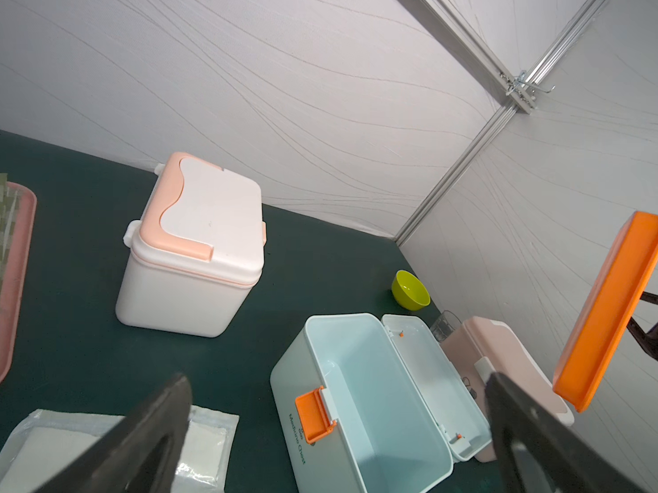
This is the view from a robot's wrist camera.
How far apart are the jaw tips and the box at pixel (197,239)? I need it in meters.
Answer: 0.311 meters.
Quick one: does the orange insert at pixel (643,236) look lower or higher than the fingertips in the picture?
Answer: Higher.
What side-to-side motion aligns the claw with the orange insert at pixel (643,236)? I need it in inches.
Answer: 12.8 inches right.
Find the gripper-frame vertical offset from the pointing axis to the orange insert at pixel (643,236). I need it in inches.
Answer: 2.5 inches down.
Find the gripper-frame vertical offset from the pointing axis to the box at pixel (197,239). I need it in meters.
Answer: 0.085 meters down.
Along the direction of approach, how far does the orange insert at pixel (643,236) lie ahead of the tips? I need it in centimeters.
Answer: 21.6 centimeters.
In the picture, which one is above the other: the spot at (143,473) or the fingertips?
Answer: The fingertips.
